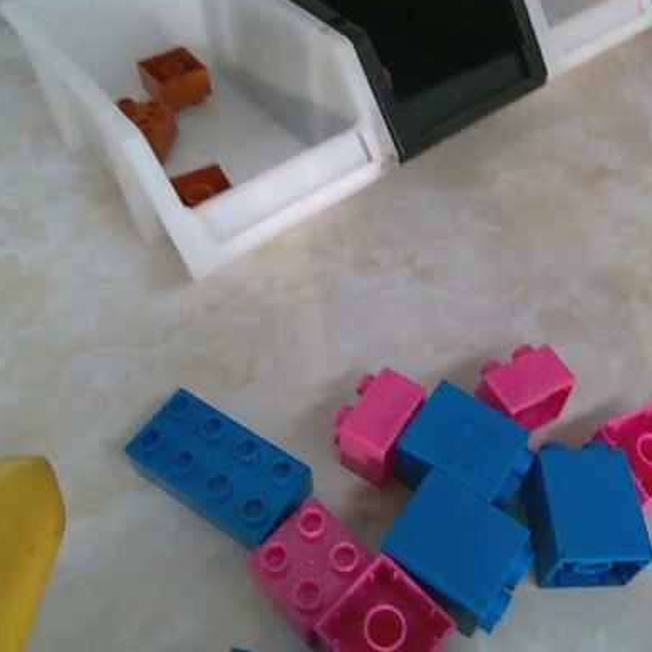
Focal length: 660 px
In a frame centered on the pink brick @ (x=369, y=426) with image x pointing right, is the x coordinate of the square brown brick @ (x=176, y=77) negative or positive? Format: JSON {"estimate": "negative"}
In a left-right flipped copy of this picture, which side would the square brown brick @ (x=176, y=77) be on relative to the pink brick @ (x=369, y=426), left or right? Format: JSON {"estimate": "right"}
If the camera pans steadily, which direction, right or left, makes the black bin @ (x=433, y=15) drop out of view soonest? Format: JSON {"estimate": "left"}
A puck slides from the black bin @ (x=433, y=15) horizontally toward the right border of the image. Will it go over the image's central vertical line? Format: JSON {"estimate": "no"}
If the camera moved only as far as the square brown brick @ (x=176, y=77) is away, would it still fall short of the pink brick @ (x=369, y=426)? Format: JSON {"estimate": "no"}
